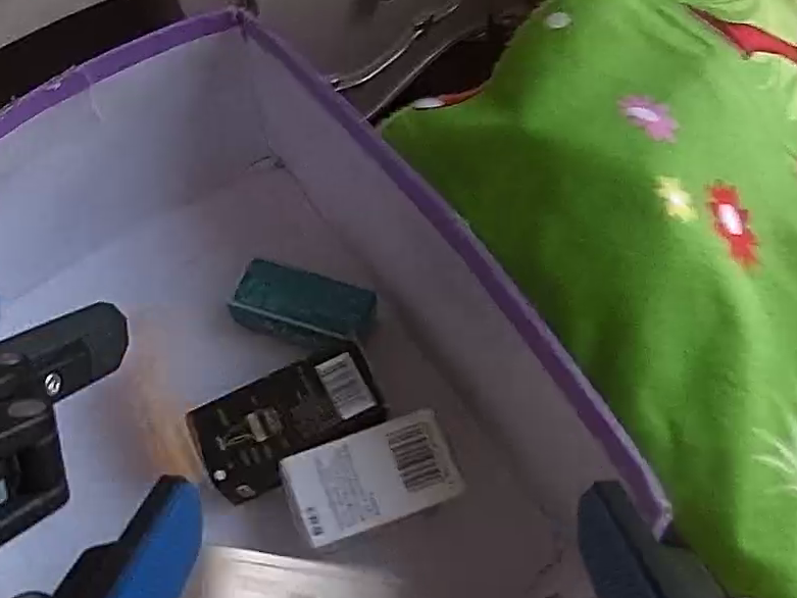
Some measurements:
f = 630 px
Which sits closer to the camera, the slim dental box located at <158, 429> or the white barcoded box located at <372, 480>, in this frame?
The white barcoded box.
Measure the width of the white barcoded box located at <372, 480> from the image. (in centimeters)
About 4.0 cm.
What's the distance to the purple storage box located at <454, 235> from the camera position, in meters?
About 0.214 m.
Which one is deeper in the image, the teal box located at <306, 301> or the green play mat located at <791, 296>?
The teal box.
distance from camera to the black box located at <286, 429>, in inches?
About 10.2 in.
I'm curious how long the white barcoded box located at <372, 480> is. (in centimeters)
About 6.8 cm.
